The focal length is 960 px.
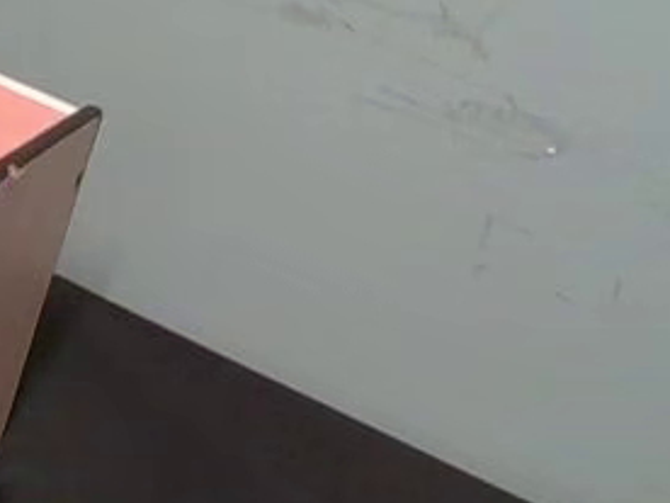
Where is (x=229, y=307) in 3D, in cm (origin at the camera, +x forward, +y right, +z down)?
(47.6, -5.3, 2.8)

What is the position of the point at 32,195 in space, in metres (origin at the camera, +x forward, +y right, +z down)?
(0.259, -0.084, -0.015)

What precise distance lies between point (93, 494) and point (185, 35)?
20.9 centimetres

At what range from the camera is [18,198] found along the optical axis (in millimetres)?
248

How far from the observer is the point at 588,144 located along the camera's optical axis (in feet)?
1.376

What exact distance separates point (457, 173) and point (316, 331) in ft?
0.343

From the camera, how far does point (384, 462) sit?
0.436m

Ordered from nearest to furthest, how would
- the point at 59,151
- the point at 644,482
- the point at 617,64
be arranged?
1. the point at 59,151
2. the point at 617,64
3. the point at 644,482

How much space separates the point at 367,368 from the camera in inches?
18.66

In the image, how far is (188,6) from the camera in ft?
1.405

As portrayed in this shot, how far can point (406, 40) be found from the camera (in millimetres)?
417

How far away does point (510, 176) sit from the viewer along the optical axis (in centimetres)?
43.0

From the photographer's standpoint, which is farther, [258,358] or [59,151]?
[258,358]

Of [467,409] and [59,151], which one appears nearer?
[59,151]

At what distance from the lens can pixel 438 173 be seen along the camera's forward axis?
43.5 cm

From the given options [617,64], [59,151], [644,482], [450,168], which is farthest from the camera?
[644,482]

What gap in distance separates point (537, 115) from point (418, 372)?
0.136 metres

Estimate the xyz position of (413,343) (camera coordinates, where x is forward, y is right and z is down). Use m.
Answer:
(0.465, 0.037, 0.045)

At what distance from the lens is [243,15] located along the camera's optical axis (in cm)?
42.6

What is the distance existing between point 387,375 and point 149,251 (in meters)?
0.133

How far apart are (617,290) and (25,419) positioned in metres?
0.262

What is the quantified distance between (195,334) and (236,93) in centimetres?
12.6

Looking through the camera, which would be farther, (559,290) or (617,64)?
(559,290)
